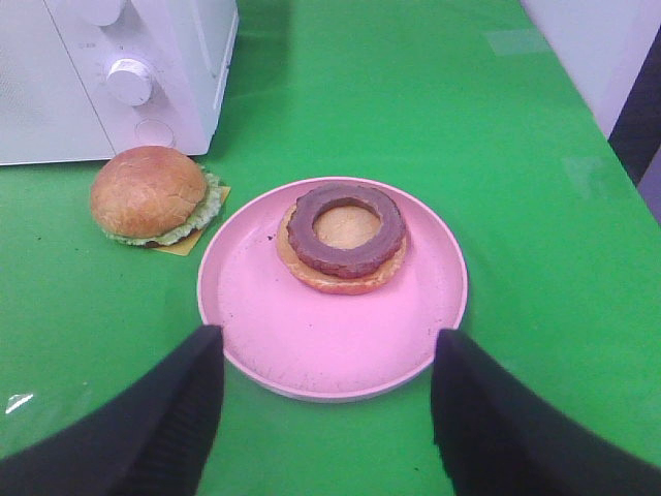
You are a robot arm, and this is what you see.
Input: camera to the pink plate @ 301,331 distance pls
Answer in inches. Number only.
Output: 15.3
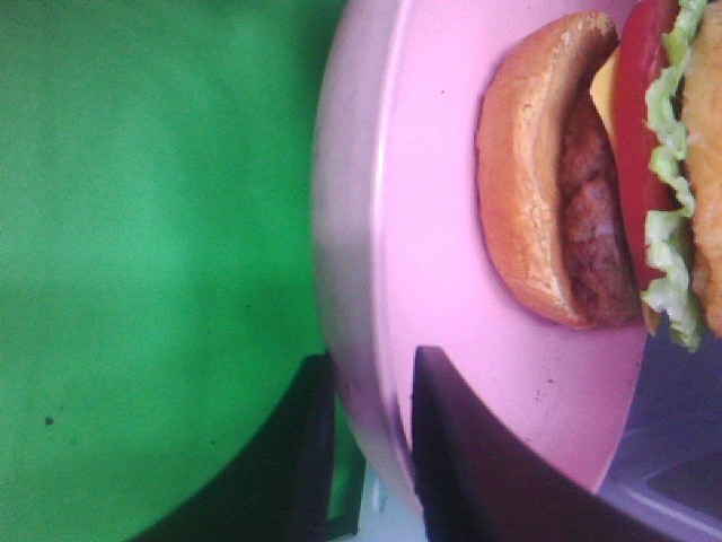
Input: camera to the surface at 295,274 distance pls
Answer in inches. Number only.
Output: 8.8
